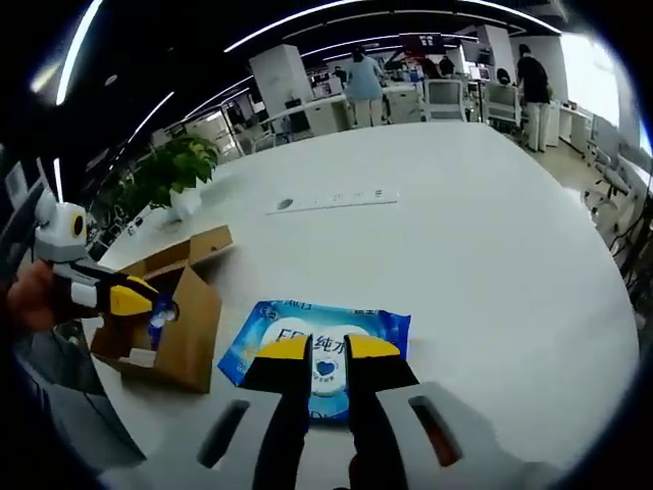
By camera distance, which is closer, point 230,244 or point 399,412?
point 399,412

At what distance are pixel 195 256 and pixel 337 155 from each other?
0.513 meters

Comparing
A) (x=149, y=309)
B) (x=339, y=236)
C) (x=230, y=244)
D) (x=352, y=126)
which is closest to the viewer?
(x=149, y=309)

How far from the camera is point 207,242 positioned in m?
0.303

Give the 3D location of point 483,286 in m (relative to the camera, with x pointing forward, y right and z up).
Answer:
(0.206, 0.187, -0.054)

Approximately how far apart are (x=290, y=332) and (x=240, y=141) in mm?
5960

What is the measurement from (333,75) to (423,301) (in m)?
5.683

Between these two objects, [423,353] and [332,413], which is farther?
[423,353]

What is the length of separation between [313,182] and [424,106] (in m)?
2.008

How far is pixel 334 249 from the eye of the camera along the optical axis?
0.326m

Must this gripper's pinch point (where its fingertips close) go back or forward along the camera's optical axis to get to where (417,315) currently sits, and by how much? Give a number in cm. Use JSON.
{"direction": "forward", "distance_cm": 8.4}

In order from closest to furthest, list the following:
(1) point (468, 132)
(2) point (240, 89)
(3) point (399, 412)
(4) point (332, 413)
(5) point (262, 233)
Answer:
(3) point (399, 412)
(4) point (332, 413)
(5) point (262, 233)
(1) point (468, 132)
(2) point (240, 89)

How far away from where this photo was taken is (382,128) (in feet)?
2.517

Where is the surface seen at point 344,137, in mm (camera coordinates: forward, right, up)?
(774, 66, 408)

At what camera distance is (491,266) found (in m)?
0.219

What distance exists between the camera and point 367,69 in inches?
70.41

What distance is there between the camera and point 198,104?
4456mm

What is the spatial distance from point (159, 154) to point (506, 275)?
0.851 m

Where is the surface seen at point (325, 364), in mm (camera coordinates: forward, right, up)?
(162, -1, -105)

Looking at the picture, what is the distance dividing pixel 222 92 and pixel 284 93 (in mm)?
2001

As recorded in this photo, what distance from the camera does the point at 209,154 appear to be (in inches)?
25.19

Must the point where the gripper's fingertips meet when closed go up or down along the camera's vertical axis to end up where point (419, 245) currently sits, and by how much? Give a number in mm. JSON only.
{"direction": "up", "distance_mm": 49}

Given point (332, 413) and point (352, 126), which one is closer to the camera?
point (332, 413)

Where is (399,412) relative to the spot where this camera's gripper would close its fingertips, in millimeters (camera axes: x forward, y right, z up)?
(-80, 11, 3)

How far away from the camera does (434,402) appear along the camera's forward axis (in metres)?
0.047

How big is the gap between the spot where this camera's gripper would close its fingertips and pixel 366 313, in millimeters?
72

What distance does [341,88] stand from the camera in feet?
13.274
